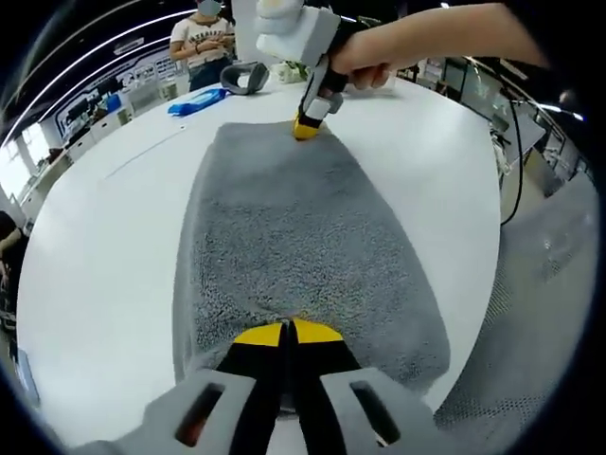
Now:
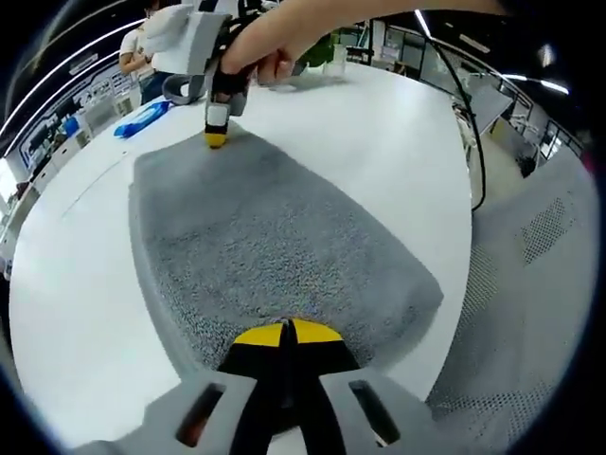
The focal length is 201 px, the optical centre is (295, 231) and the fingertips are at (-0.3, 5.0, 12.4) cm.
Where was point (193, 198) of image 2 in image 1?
[260, 179]
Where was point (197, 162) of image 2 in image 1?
[275, 148]
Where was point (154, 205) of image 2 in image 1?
[223, 172]
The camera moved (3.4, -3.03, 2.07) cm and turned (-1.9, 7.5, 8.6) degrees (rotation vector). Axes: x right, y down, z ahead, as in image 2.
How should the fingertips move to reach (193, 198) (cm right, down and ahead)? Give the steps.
Match in image 1: (260, 179)
Lens distortion: too large to triangulate
Estimated depth: about 17.3 cm
Right of the camera: about -9.7 cm
Down from the camera: about -3.1 cm
From the fingertips = (right, down, depth) - fingertips = (-9.7, -3.1, 17.3) - (-0.3, 5.0, 12.4) = (-9.4, -8.1, 4.9) cm
Between the fingers? no
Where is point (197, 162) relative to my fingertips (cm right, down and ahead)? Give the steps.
Match in image 1: (275, 148)
Lens distortion: too large to triangulate
Estimated depth: about 20.9 cm
Right of the camera: about -11.7 cm
Down from the camera: about -8.1 cm
From the fingertips = (right, down, depth) - fingertips = (-11.7, -8.1, 20.9) - (-0.3, 5.0, 12.4) = (-11.4, -13.1, 8.5) cm
Between the fingers? no
